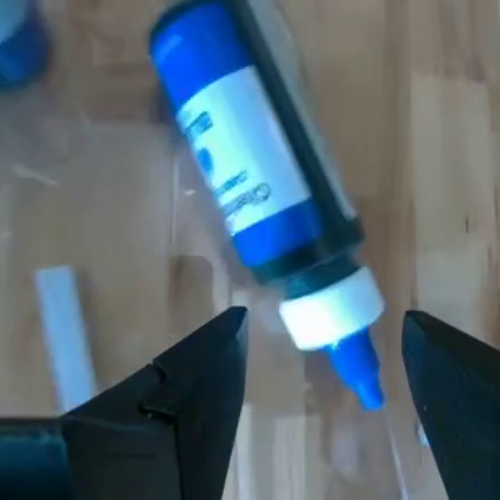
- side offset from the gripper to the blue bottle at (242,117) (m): 0.023 left
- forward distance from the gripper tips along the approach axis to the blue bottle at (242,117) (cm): 1.7
